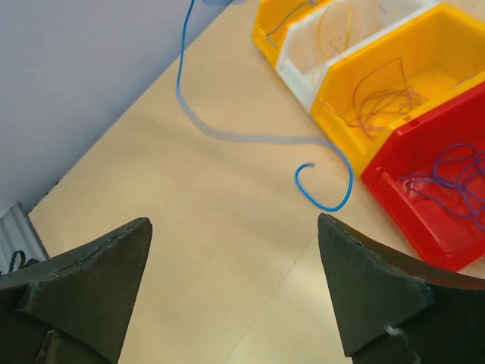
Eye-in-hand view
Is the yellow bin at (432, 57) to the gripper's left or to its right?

right

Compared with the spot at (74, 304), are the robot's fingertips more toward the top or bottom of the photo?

top

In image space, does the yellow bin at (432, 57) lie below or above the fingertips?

above

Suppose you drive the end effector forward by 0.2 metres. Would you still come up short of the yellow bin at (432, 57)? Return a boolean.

true

